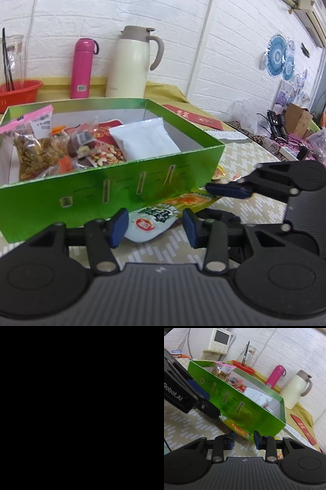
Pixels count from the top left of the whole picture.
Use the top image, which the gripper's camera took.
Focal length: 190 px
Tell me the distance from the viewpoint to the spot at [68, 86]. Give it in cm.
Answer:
Its depth is about 53.3 cm.
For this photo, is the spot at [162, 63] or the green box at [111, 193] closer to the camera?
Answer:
It looks like the green box at [111, 193] is nearer.
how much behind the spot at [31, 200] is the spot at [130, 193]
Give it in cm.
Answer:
Roughly 6.3 cm.
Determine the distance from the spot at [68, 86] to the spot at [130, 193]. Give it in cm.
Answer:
Around 53.9 cm, point to point.
